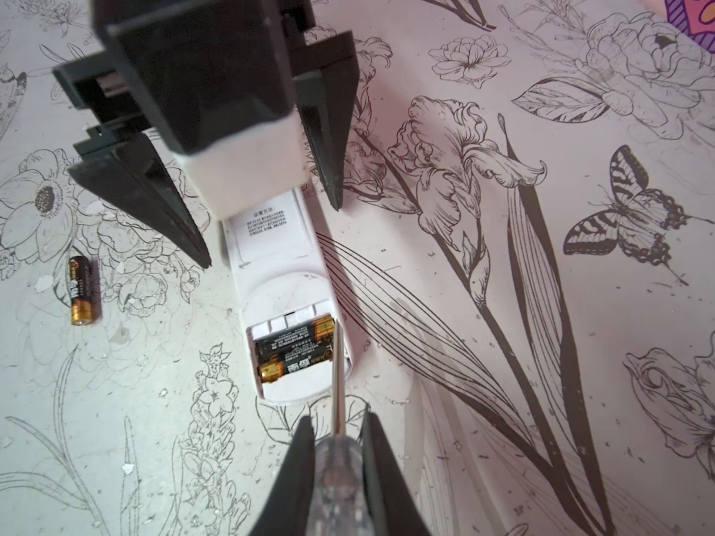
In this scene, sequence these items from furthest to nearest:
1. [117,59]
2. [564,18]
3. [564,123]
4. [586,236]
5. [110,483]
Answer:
[564,18] → [564,123] → [586,236] → [110,483] → [117,59]

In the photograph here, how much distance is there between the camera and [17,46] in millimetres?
267

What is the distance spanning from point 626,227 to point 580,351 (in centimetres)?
8.7

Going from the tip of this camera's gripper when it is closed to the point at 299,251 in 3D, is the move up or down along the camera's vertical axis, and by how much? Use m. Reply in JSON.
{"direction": "up", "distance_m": 0.058}

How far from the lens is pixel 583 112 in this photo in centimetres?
23.8

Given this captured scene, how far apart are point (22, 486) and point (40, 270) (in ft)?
0.400

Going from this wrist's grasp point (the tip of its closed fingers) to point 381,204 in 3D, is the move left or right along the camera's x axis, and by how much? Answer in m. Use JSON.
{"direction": "right", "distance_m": 0.024}

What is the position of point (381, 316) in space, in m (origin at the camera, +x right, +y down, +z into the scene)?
(0.014, 0.027, 0.185)

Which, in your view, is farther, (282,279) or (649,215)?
(649,215)

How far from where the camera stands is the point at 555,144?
0.228 metres

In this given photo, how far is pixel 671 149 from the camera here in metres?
0.227

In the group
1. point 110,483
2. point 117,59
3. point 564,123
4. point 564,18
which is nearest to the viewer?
point 117,59

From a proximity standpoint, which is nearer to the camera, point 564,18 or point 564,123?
point 564,123

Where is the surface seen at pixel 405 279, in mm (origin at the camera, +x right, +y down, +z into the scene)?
(29, 7, 192)

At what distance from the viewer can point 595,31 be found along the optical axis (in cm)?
26.8

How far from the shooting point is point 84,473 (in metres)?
0.154

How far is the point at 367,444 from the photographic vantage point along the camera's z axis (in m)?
0.076

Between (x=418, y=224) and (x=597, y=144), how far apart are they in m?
0.144

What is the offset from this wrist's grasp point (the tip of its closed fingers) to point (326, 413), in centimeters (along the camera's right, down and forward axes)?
(-1.0, 2.6, 7.2)

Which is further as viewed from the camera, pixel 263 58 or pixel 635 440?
pixel 635 440

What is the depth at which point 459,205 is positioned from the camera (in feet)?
0.690

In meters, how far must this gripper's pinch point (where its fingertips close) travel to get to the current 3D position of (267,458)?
0.088

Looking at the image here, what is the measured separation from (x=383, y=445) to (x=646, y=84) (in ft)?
1.071

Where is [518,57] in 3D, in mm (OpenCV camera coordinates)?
(132, -164, 258)

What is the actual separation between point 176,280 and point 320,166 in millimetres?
117

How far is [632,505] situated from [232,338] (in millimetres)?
217

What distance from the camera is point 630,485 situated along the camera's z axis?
0.521 ft
